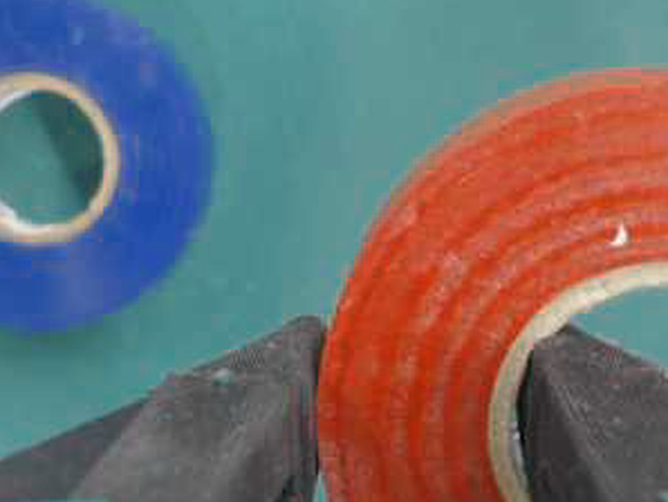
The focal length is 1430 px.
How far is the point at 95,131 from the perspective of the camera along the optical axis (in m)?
0.334

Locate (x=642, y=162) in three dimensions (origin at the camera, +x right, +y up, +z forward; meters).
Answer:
(0.029, 0.008, 0.133)

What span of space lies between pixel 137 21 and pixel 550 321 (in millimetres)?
216

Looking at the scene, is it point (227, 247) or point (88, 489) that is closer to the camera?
point (88, 489)

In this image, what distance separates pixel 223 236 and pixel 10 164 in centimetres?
5.2

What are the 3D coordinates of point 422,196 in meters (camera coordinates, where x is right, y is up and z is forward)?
(0.008, 0.005, 0.136)

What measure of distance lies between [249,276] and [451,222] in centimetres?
20.4

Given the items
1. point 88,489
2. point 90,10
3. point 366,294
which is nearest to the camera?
point 88,489

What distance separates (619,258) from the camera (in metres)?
0.135

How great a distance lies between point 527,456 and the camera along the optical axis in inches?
5.54

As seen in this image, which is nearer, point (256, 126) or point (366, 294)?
point (366, 294)

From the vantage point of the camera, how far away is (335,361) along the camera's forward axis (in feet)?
0.460

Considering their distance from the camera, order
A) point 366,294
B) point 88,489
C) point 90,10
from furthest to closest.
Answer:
point 90,10, point 366,294, point 88,489

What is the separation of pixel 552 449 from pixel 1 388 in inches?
9.51

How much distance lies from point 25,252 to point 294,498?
0.194 m

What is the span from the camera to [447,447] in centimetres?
14.1

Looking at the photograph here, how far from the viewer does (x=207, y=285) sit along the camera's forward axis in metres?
0.338

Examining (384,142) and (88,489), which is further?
(384,142)

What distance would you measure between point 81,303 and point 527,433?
0.644 feet

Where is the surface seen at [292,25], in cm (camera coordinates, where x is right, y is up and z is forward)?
(-1.0, 5.2, 33.3)

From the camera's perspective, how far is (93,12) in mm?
316

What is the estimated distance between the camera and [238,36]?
334 mm

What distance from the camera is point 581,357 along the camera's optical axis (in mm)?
130
